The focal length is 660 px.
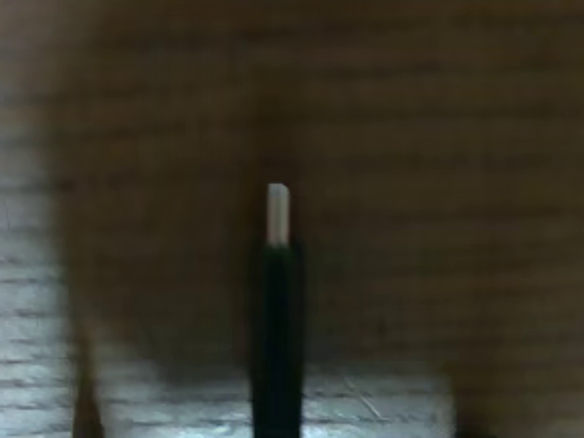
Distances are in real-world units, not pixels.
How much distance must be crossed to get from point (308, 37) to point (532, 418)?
0.060 meters

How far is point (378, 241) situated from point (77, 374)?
0.045m

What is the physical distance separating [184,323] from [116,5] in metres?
0.040

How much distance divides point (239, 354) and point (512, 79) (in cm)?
4.9

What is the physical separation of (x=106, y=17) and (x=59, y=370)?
4.7 centimetres

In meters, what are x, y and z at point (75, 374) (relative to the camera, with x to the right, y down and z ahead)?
(-0.030, 0.021, 0.087)

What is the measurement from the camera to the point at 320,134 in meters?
0.081

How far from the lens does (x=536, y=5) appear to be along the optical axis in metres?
0.079

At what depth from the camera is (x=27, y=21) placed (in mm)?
77

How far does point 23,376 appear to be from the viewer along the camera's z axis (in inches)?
3.42

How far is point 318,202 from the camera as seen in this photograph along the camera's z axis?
83 mm

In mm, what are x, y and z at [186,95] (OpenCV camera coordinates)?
(-13, -15, 79)

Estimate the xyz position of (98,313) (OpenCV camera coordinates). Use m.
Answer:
(-0.026, 0.013, 0.086)

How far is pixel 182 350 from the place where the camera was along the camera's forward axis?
8.7cm

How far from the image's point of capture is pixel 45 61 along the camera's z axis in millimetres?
78

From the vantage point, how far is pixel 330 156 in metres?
0.082

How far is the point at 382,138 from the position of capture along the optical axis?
8.2cm

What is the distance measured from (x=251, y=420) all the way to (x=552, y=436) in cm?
4.3
